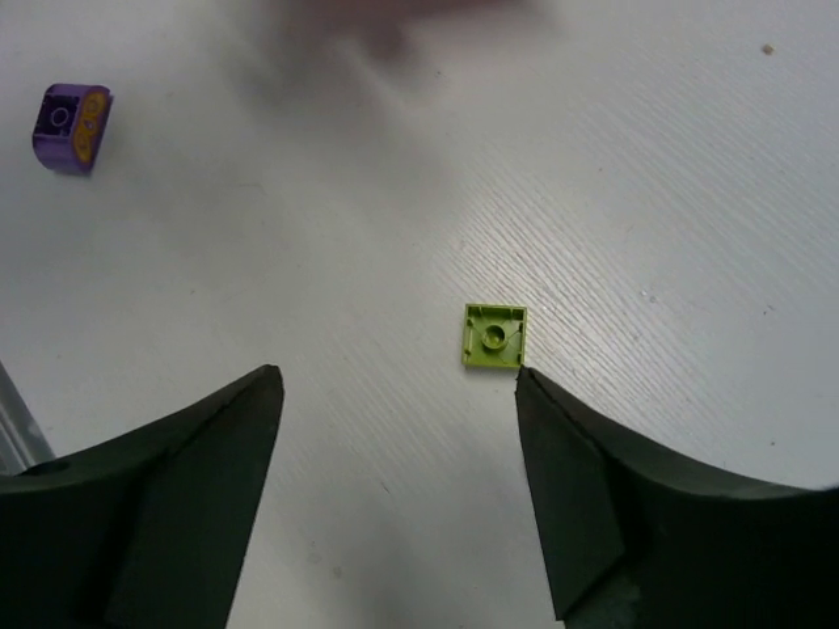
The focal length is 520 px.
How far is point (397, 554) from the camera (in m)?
0.28
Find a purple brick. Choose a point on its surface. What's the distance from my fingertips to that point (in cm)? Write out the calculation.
Where the fingertips would meet: at (398, 379), depth ≈ 14.9 cm
Purple brick: at (74, 112), depth ≈ 34.6 cm
Ahead = object depth - fingertip depth = 34.6 - 14.9 = 19.7 cm
Right of the fingertips ≈ -22.9 cm
Down from the fingertips ≈ -16.0 cm
Straight-line distance = sqrt(ahead^2 + right^2 + down^2) = sqrt(19.7^2 + (-22.9)^2 + (-16.0)^2) = 34.2 cm
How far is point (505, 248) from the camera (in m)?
0.29
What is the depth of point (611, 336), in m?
0.28
